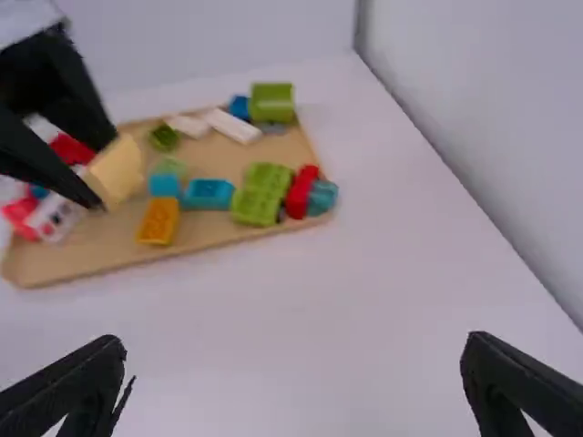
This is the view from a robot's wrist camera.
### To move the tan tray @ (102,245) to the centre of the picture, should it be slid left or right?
Right.

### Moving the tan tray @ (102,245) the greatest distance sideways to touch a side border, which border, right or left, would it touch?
Right.

